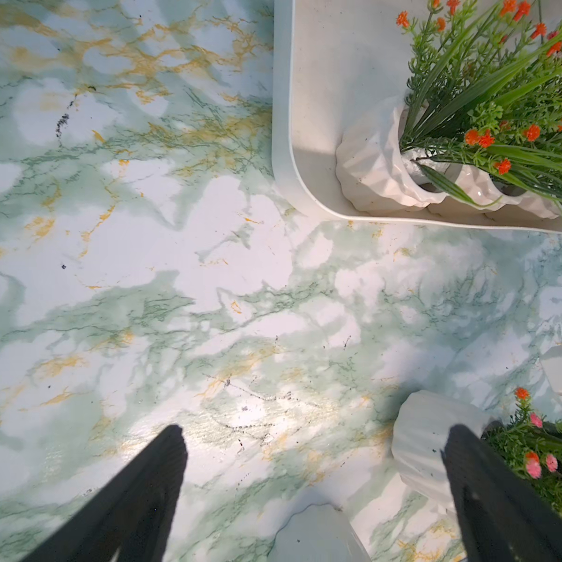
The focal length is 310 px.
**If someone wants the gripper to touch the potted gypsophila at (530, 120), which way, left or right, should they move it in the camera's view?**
right

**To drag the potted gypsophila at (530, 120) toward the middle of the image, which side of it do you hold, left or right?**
left

